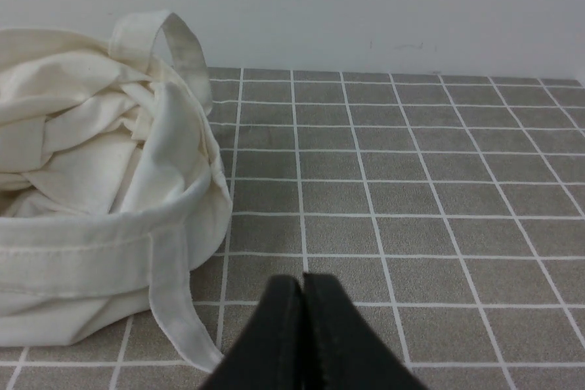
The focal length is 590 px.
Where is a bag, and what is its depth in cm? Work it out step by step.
Pixel: (27, 180)
Edges: (41, 29), (41, 345)
Apparent size = 345 - 29 = 316 px
Real size ≈ 18.1 cm
Distance = focal length × real size / apparent size = 590 × 18.1 / 316 = 33.8 cm
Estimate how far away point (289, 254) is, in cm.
37.2
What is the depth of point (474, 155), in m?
0.501
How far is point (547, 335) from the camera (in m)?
0.335
